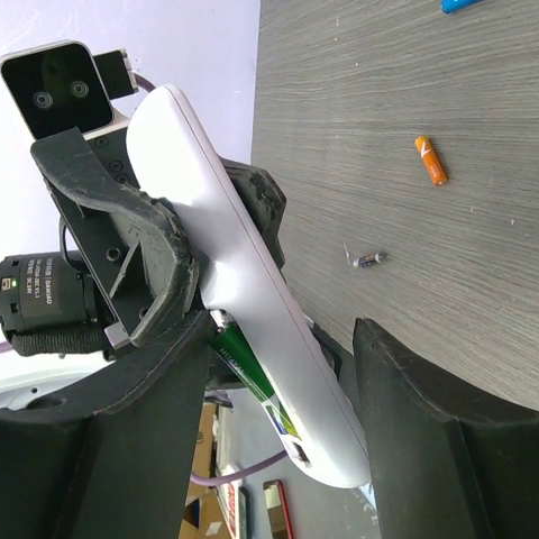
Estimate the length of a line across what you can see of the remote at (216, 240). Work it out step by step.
Real span: about 13.5 cm
Endpoints: (142, 102), (350, 487)
Span in pixels = sqrt((350 - 142)^2 + (487 - 102)^2) = 438 px
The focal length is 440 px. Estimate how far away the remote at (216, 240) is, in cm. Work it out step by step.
Distance from the camera = focal length * real span / span in pixels = 440 * 13.5 / 438 = 13.6 cm
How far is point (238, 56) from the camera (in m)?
0.710
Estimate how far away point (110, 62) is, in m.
0.223
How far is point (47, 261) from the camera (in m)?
0.260
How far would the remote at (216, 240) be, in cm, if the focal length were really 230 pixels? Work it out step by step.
Distance from the camera = focal length * real span / span in pixels = 230 * 13.5 / 438 = 7.1 cm
